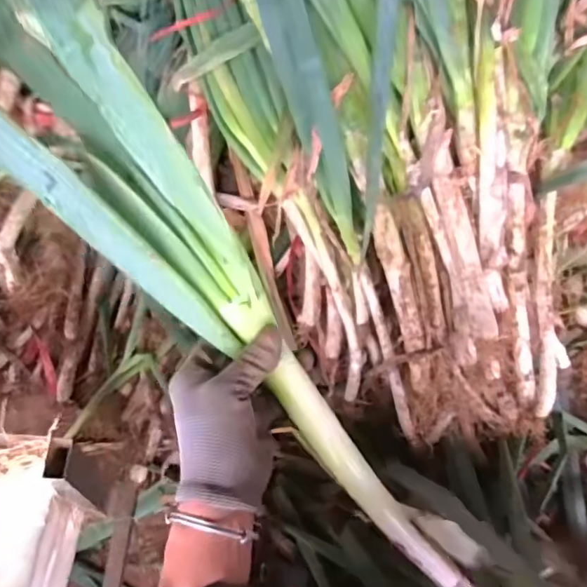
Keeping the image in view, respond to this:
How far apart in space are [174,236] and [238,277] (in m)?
0.05

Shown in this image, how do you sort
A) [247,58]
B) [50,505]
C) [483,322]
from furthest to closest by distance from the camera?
[247,58]
[483,322]
[50,505]

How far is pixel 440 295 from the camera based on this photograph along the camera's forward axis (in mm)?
648

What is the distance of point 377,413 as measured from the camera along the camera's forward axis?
2.518ft

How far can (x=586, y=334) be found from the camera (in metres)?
0.79

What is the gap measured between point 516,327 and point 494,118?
244 millimetres

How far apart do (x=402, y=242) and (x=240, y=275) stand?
0.35 meters

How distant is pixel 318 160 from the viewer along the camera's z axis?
66.6cm

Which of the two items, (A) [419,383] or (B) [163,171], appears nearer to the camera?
(B) [163,171]

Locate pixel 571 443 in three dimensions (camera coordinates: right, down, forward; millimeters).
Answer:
(436, 236, 734)

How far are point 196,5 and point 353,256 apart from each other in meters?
0.40

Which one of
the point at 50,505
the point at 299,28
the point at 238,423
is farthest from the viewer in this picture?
the point at 299,28

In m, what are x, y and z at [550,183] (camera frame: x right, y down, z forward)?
(0.320, -0.127, 0.656)

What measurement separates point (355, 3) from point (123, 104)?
1.379 feet

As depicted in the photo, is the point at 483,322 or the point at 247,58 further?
the point at 247,58

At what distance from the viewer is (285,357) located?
35.9cm

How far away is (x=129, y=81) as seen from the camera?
31.4 centimetres

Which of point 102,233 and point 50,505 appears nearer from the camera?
point 102,233

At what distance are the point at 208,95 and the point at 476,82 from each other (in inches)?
13.97

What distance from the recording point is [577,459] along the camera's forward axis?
728 mm

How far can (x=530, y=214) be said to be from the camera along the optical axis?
0.64m

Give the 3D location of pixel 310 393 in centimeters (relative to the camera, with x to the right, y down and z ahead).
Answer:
(1.3, 7.5, 35.8)

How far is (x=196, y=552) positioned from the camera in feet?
0.92
